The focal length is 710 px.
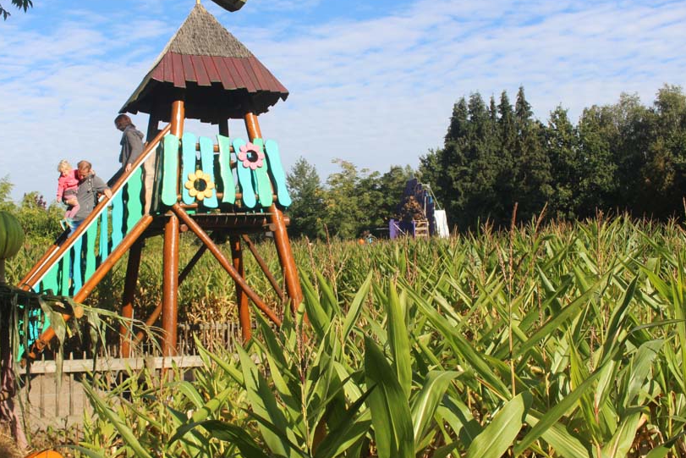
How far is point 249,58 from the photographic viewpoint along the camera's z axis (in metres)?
8.87

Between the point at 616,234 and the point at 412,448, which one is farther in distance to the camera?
the point at 616,234

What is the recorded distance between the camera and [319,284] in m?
3.07

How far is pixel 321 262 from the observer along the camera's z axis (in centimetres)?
294

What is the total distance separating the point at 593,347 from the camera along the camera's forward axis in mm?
2529

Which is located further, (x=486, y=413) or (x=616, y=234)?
(x=616, y=234)

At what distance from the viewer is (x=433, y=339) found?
325cm

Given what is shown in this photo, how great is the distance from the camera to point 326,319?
2505mm

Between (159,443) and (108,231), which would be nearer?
(159,443)

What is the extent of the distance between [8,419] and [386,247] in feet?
24.2

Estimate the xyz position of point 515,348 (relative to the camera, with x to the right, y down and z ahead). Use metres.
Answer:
(0.55, 0.38, 2.27)

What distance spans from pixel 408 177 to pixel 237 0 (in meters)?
38.8

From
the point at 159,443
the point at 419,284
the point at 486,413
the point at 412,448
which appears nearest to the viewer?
the point at 412,448

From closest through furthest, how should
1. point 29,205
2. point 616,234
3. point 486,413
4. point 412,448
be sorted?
point 412,448 < point 486,413 < point 616,234 < point 29,205

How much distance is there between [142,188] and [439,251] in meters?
3.37

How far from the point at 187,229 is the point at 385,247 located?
416 centimetres

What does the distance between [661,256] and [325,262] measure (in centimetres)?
271

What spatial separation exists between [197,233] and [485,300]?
5.40 meters

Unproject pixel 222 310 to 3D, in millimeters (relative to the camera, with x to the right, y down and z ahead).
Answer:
(-2086, 1409, 12223)

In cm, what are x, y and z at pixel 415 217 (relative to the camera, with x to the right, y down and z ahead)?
(299, -49, 2934)

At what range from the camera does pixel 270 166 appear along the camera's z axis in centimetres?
836

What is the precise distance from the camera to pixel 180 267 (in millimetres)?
14180

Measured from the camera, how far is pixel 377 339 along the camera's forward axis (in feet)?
9.14
